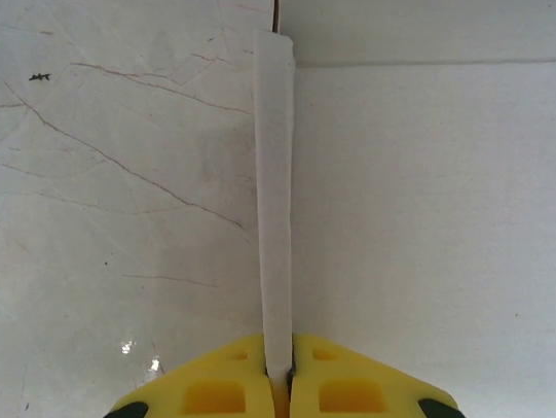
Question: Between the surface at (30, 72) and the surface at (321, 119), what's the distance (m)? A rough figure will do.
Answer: 0.07

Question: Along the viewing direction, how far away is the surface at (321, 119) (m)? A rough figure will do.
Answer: 0.10

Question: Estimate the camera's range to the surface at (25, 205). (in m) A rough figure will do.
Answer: 0.10

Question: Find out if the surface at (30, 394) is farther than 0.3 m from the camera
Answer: No.

